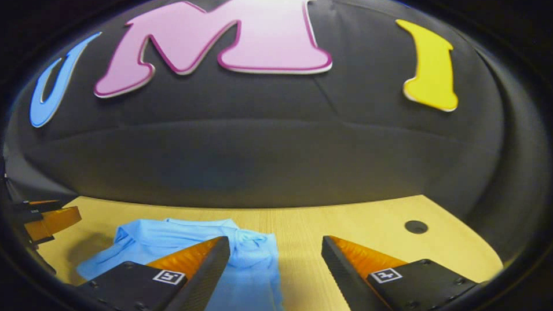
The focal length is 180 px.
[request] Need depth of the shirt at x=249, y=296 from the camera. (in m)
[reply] 0.143 meters or so.
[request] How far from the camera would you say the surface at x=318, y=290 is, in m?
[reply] Estimated at 0.154 meters.
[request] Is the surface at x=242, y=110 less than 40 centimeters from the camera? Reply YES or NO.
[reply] YES
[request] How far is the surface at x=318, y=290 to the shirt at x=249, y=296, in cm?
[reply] Estimated: 9.1 centimeters.
